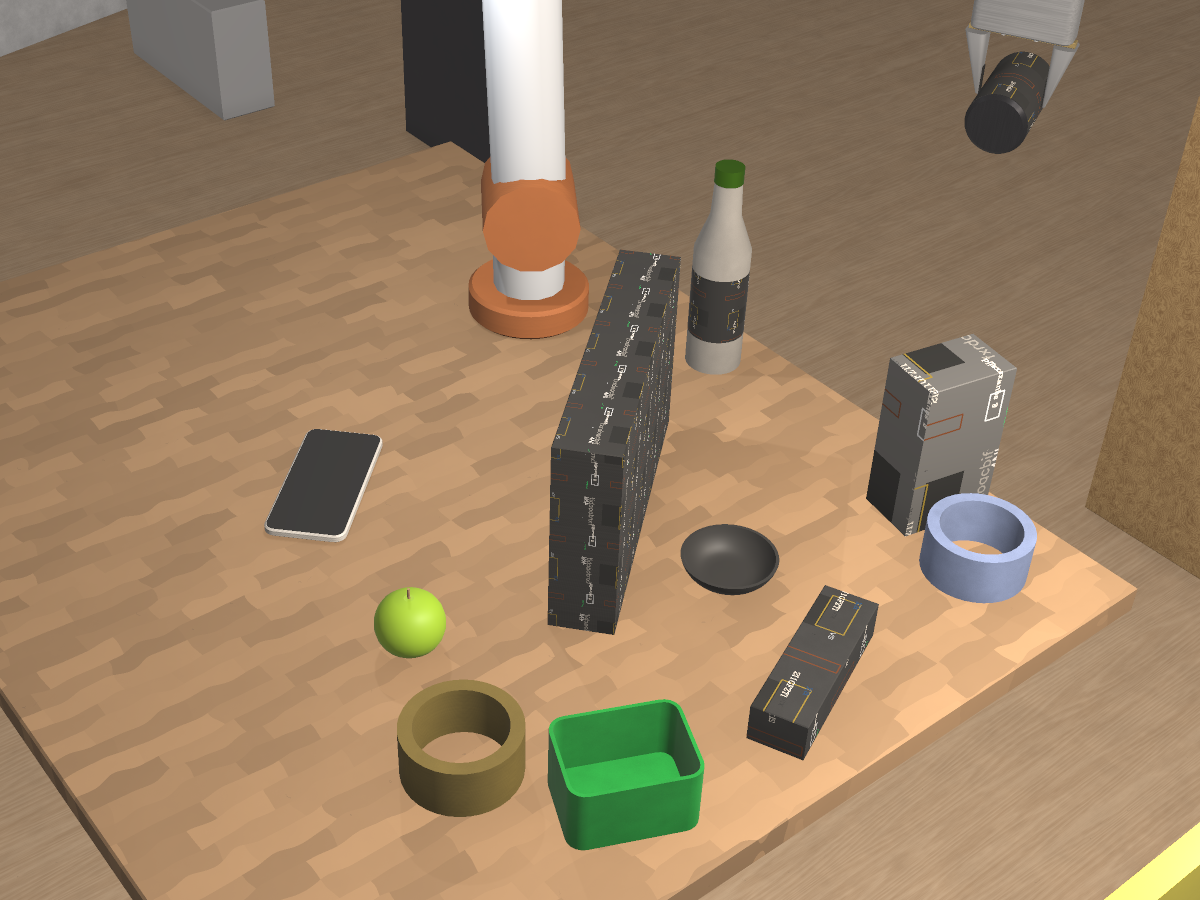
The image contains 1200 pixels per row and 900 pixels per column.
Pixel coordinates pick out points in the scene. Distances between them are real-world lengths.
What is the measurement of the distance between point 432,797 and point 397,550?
1.019ft

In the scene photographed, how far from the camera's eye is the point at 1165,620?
103.60 inches

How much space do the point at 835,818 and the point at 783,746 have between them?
1.043m

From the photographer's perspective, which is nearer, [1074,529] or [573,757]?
[573,757]

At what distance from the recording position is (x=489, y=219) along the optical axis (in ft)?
5.514

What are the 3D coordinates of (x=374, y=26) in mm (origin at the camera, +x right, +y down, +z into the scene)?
(-623, -1169, 4456)

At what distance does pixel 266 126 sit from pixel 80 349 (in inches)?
92.22

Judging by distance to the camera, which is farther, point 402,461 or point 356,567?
point 402,461

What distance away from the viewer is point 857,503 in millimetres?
1556

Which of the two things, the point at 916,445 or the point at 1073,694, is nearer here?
the point at 916,445

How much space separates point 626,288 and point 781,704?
421 millimetres

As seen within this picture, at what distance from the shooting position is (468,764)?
1212mm

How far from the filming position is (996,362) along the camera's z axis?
4.792 ft

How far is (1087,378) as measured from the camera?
3.188 meters

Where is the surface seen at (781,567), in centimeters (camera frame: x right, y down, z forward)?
(16.6, 10.8, 147.7)

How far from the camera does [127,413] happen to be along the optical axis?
1.631 meters

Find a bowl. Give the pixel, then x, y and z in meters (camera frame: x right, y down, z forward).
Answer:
[729,559], at (0.119, 0.100, 1.477)

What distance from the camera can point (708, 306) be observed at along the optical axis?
1674 mm
